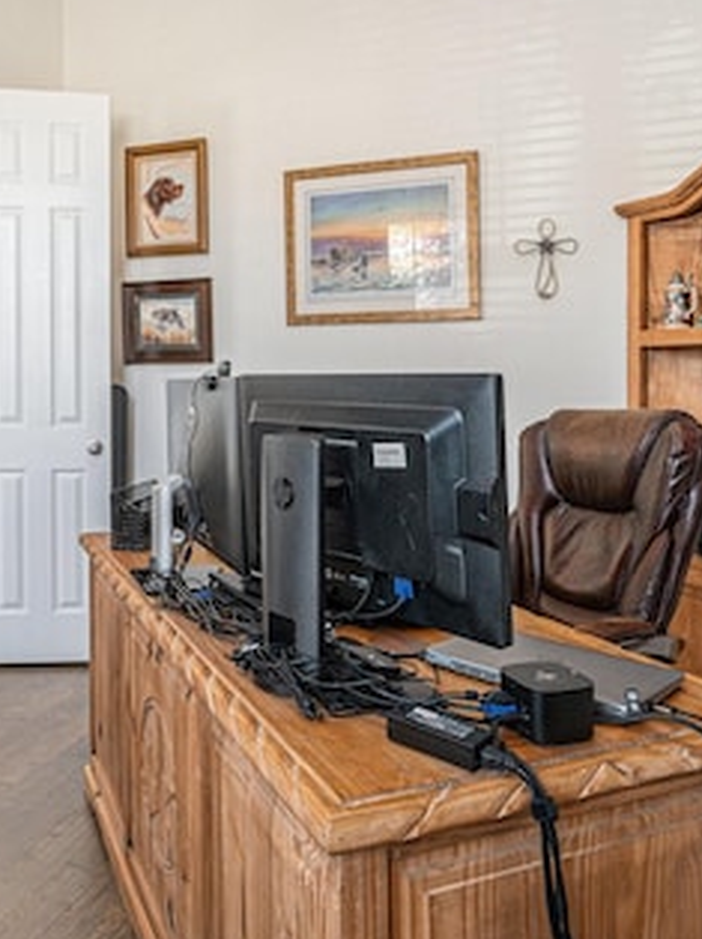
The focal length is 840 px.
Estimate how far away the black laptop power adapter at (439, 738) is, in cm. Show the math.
Edges: (388, 717), (485, 753)
Physical size ≈ 11.8 cm
Apparent size = sqrt((485 - 388)^2 + (753 - 717)^2) = 103 px
Distance from the camera = focal length * physical size / apparent size = 840 * 11.8 / 103 = 96.2 cm
